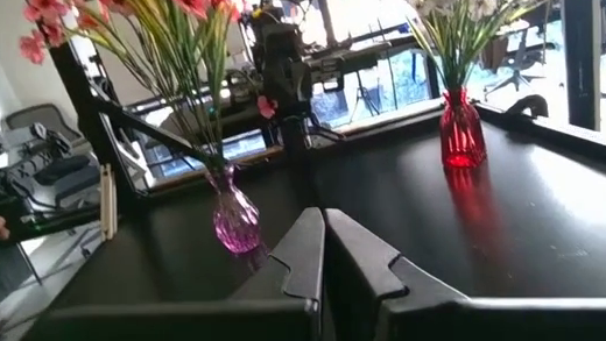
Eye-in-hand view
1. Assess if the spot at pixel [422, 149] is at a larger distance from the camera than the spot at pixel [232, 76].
Yep
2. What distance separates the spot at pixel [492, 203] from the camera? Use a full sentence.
The spot at pixel [492, 203] has a depth from the camera of 452 mm.
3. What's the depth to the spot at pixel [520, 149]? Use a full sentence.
In camera coordinates, the spot at pixel [520, 149] has a depth of 570 mm.
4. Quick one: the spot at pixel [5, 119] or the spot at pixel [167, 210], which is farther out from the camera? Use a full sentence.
In terms of distance to the camera, between the spot at pixel [167, 210] and the spot at pixel [5, 119] the larger belongs to the spot at pixel [5, 119].
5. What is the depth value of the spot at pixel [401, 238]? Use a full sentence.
The spot at pixel [401, 238] is at a depth of 435 mm.
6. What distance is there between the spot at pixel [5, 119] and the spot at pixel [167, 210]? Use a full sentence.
The spot at pixel [5, 119] and the spot at pixel [167, 210] sit about 3169 mm from each other.
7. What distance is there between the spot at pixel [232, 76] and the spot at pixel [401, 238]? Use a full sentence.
The distance from the spot at pixel [232, 76] to the spot at pixel [401, 238] is 331 mm.
